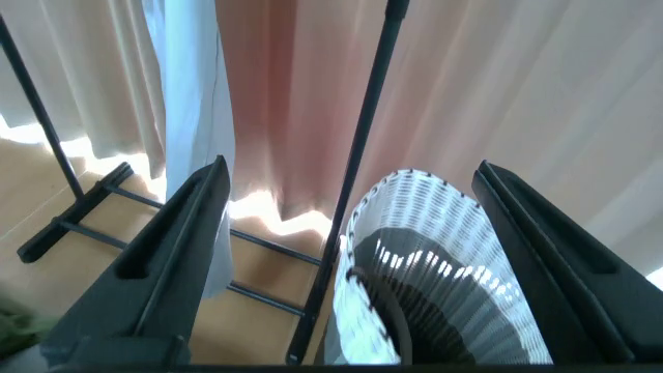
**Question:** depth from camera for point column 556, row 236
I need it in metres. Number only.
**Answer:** 0.092

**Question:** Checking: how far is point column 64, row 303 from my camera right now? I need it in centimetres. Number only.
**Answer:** 82.0

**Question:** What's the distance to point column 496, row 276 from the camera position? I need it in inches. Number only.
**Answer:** 23.3

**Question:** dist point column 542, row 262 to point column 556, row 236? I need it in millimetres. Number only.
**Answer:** 8

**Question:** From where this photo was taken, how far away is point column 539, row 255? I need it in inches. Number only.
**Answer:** 3.7

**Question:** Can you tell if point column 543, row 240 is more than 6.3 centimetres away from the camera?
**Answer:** yes

